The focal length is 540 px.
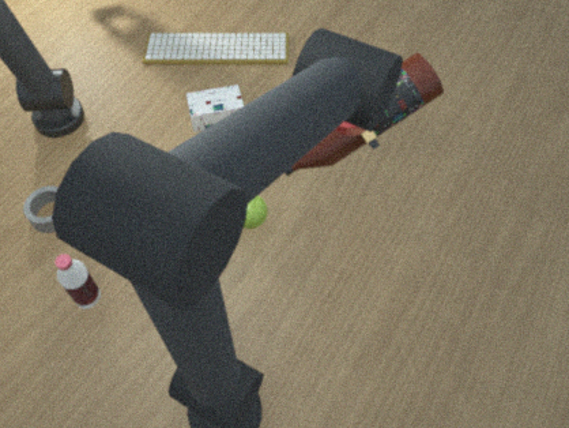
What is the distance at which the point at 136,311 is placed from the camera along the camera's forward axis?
3.840 ft

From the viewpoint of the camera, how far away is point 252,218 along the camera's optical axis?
4.032 ft

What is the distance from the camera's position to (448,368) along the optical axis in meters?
1.122

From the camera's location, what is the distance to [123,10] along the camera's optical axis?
171.3cm

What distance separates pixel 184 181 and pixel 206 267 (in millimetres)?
75

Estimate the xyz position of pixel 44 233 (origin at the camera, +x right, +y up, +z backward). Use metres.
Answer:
(-0.574, -0.047, -1.268)

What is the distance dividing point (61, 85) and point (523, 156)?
3.886 ft

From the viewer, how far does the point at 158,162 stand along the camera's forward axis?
41.4cm

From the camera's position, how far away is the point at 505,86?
154.2 cm

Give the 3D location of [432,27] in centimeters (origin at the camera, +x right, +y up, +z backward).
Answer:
(45.5, 57.5, -167.4)

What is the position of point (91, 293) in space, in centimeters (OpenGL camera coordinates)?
(-41.0, -16.9, -114.0)

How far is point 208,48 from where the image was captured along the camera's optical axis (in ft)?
5.228

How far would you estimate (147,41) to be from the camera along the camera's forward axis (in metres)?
1.612

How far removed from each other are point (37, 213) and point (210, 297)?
0.935 m

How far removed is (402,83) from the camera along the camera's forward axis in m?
0.933

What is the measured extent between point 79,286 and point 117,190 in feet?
2.534
